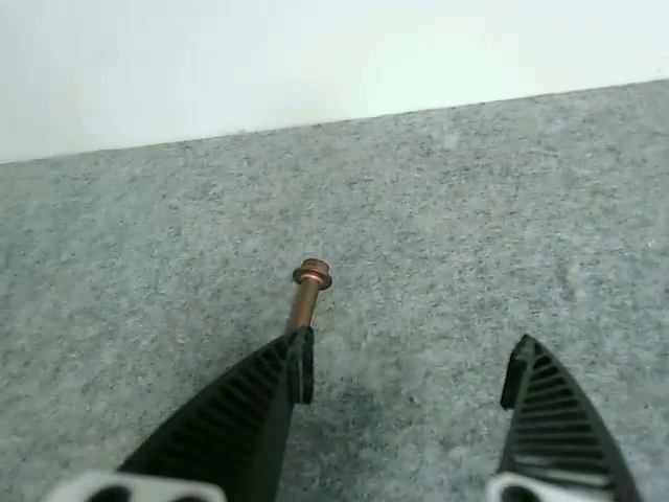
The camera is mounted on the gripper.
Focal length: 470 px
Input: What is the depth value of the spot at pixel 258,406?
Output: 0.097 m
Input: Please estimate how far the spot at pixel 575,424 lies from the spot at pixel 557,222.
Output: 0.173 m
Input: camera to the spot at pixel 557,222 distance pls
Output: 0.243 m
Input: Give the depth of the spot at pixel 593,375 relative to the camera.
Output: 0.190 m
